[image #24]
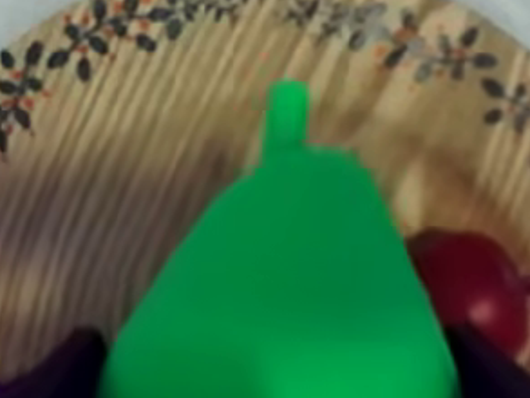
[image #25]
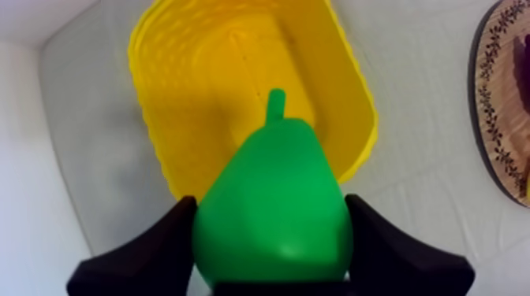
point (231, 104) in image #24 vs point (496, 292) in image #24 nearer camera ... point (496, 292) in image #24
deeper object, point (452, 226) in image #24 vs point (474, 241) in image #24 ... point (452, 226) in image #24
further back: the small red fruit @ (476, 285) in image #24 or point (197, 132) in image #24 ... point (197, 132) in image #24
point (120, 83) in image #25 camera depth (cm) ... 38.2
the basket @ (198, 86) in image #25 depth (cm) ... 34.8
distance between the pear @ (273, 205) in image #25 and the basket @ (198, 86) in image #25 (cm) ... 27.4
